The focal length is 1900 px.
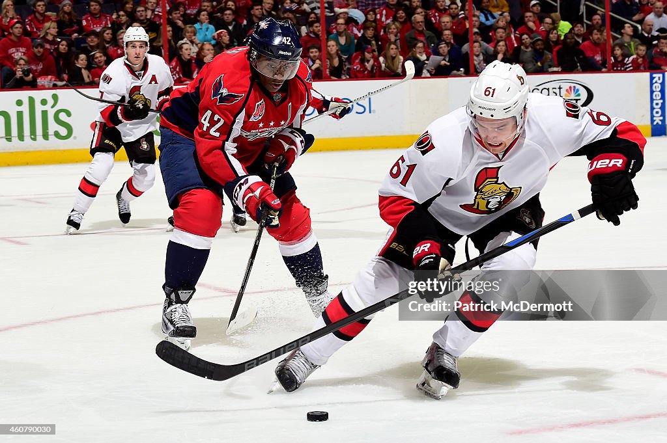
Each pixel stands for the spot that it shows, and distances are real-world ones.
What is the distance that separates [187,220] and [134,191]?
5.76m

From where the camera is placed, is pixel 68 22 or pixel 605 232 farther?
pixel 68 22

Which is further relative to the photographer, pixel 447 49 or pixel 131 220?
pixel 447 49

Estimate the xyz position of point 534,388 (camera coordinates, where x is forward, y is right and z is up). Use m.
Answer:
(4.88, 0.52, -0.43)

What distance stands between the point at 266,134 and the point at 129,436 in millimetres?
2247

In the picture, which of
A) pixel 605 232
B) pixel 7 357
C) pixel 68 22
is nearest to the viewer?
pixel 7 357

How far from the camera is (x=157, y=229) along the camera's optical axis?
11227mm

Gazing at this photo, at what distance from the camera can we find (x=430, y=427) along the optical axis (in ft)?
14.1

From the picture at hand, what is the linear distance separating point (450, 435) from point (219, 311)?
9.45ft

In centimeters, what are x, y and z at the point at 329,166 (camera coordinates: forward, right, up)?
(1750, -3, 51)

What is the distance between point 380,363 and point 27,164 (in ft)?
45.2

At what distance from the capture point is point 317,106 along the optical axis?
25.1 feet

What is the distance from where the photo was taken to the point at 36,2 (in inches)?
765

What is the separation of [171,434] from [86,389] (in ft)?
2.72

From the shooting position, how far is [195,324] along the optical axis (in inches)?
260

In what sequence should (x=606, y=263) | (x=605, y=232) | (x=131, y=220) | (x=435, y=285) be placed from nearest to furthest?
(x=435, y=285), (x=606, y=263), (x=605, y=232), (x=131, y=220)

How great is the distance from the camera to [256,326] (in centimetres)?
657

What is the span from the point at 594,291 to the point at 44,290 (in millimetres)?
2286

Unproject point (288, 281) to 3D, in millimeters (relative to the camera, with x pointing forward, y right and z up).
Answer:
(7980, -191, -252)

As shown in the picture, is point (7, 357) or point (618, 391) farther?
point (7, 357)

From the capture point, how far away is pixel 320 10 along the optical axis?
20.5m

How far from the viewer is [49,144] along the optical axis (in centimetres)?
1886

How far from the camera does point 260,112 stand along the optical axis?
242 inches
